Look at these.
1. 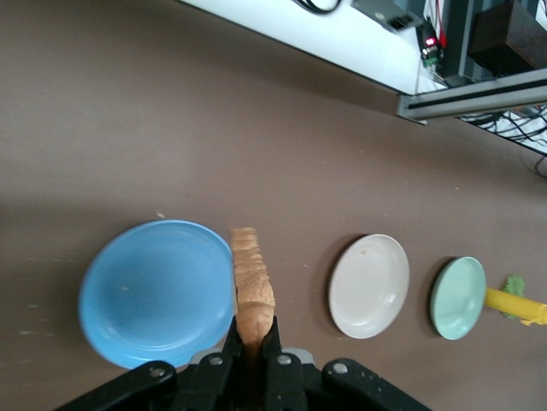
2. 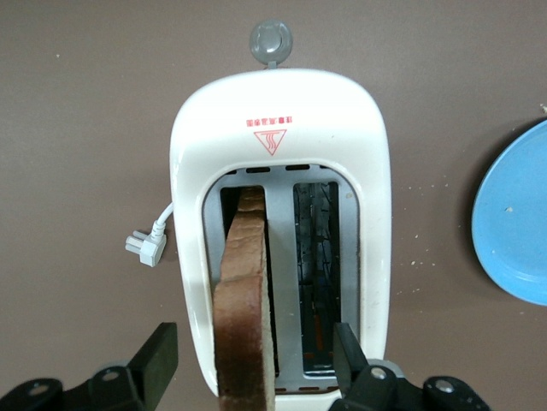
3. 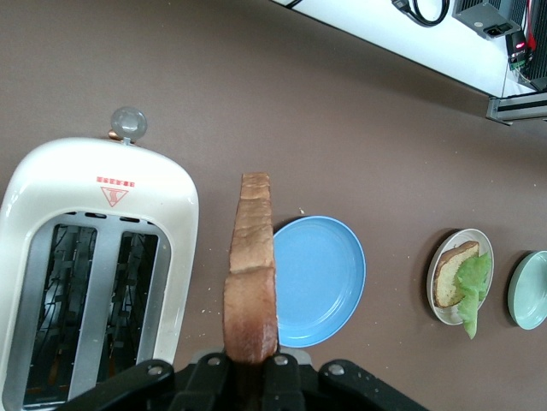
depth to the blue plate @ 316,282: 51.1 centimeters
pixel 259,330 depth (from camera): 11.8 centimeters
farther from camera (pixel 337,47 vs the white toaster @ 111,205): pixel 337,47
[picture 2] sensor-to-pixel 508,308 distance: 36.8 centimeters
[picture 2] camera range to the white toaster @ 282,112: 17.1 centimeters
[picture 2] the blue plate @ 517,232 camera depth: 34.0 centimeters
